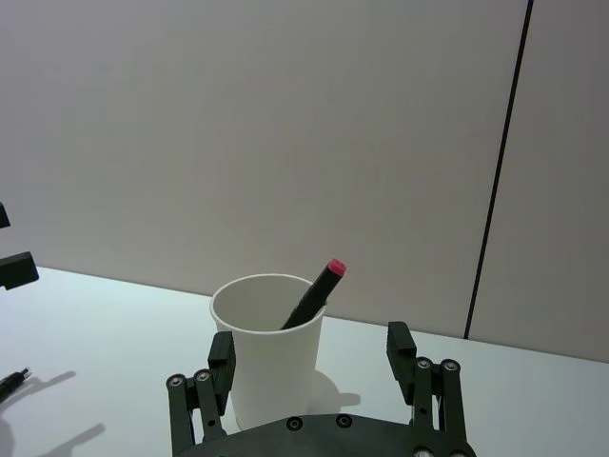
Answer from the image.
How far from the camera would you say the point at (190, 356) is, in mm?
Approximately 379 millimeters.
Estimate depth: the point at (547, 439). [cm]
Approximately 29.0 centimeters.
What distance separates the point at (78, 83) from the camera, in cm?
Approximately 44.0 centimeters.
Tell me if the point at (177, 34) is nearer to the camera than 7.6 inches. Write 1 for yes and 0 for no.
0
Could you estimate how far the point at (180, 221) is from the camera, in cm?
Approximately 47.1 centimeters.
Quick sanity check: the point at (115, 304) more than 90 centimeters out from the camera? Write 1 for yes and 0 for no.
0
